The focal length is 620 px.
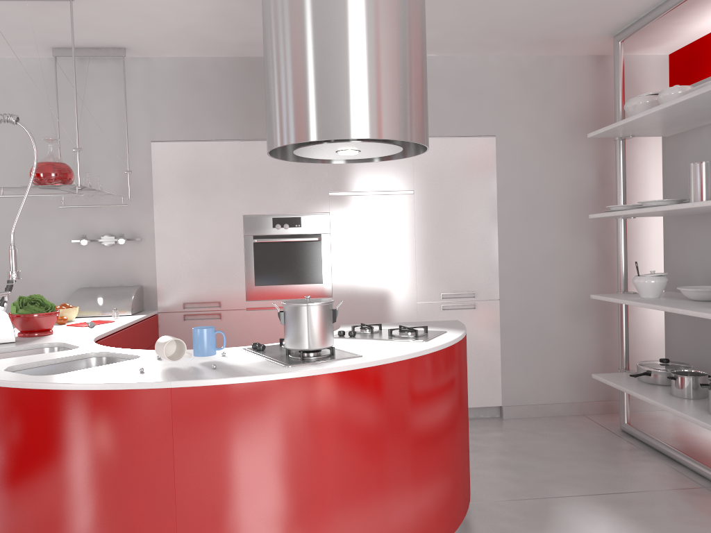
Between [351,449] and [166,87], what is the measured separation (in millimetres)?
3072

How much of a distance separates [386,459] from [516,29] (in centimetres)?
288

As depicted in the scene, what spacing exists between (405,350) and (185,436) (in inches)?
33.2

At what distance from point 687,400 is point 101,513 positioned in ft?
9.35

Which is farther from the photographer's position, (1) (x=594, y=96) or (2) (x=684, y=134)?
(1) (x=594, y=96)

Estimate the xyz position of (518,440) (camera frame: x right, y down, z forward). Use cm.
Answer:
(105, 112, 395)

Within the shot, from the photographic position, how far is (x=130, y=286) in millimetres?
4123

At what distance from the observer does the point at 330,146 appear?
2.34 metres

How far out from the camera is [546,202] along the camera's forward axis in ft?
14.5

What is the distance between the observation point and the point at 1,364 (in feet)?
7.47

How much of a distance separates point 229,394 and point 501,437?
260cm

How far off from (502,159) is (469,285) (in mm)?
933

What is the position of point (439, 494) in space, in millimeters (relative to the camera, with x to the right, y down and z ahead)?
(325, 886, 2393)

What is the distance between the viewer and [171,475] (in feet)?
6.19

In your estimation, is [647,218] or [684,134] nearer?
[684,134]

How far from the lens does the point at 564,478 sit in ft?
10.8

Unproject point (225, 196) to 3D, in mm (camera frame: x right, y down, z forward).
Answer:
(-896, -485, 4238)

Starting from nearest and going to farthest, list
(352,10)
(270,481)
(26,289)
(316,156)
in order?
(270,481), (352,10), (316,156), (26,289)

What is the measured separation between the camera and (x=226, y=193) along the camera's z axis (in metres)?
4.24

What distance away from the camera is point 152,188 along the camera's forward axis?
13.8ft

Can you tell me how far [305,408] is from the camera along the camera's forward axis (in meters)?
1.99

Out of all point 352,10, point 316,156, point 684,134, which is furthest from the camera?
point 684,134

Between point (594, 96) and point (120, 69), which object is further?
point (594, 96)
